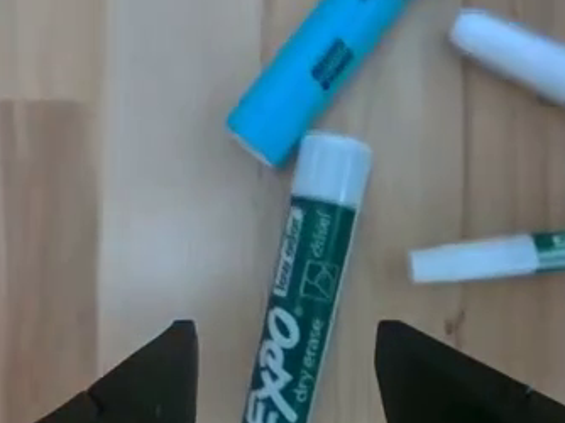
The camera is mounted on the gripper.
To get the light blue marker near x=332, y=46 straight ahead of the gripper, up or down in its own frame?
up

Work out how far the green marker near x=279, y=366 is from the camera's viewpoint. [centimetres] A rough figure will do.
13 cm

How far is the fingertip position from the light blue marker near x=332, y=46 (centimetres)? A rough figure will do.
7 cm

